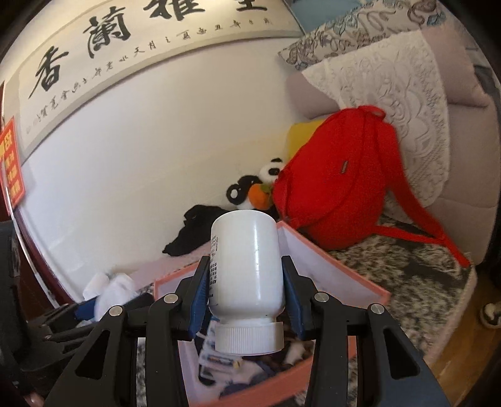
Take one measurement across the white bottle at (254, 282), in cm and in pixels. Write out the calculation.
Physical span ≈ 4.0 cm
Endpoints: (209, 282), (283, 282)
Apparent span = 283 - 209 = 74 px
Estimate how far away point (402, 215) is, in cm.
44.4
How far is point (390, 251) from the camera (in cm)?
38.5
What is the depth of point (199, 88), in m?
0.704
